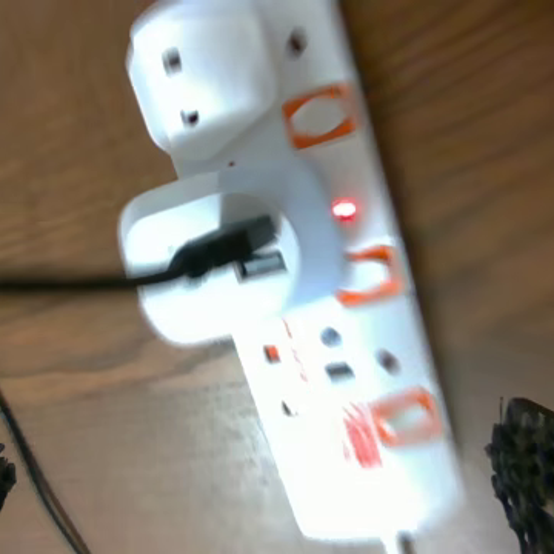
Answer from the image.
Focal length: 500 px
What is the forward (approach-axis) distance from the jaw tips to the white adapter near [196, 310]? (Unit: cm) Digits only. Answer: 6.3
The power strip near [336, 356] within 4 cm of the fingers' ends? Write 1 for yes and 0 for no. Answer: 0
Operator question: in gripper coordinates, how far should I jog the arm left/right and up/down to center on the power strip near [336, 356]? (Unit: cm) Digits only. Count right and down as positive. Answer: 3.8, 2.8
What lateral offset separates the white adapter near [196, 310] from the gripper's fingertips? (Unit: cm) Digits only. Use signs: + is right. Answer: -1.0
